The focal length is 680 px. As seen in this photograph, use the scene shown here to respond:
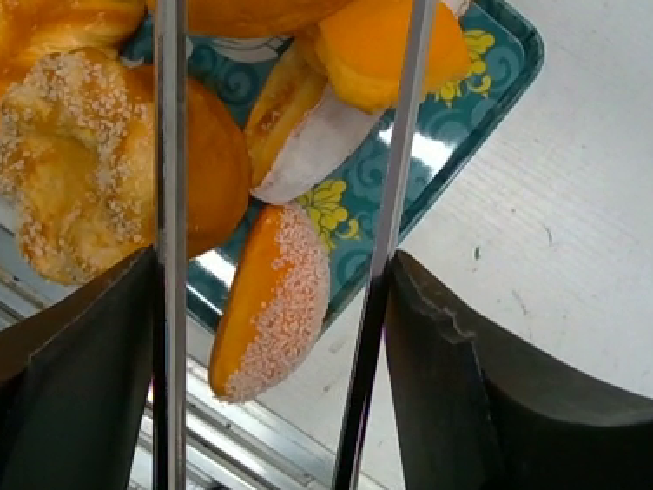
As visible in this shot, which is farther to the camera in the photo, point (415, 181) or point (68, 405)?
point (415, 181)

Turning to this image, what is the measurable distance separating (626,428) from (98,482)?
3.23 inches

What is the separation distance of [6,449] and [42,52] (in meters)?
0.354

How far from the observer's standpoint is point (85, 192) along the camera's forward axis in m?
0.358

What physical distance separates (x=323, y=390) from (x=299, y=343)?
0.075m

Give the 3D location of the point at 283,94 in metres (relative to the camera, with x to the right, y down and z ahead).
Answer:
(-0.023, -0.081, 0.362)

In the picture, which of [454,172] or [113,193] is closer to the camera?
[113,193]

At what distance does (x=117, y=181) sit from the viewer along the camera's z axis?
303 millimetres

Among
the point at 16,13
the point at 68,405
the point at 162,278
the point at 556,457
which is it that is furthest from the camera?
the point at 16,13

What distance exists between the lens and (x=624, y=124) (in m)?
0.424

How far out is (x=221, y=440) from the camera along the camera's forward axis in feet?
1.463

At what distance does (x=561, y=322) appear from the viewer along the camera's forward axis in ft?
1.419

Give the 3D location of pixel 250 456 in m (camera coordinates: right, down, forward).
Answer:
(-0.049, 0.135, 0.448)

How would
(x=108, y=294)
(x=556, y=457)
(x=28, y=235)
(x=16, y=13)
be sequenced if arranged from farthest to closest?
(x=16, y=13)
(x=28, y=235)
(x=108, y=294)
(x=556, y=457)

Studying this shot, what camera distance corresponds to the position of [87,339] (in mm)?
95

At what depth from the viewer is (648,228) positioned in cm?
42.9

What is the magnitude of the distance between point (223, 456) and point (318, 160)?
0.211 m

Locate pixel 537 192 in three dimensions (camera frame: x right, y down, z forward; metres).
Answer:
(0.131, -0.033, 0.426)

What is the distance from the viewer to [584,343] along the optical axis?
433 mm

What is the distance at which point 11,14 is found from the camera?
37.3cm

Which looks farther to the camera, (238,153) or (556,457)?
(238,153)

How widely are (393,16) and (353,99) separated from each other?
0.166 ft

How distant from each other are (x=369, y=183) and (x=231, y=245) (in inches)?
3.65
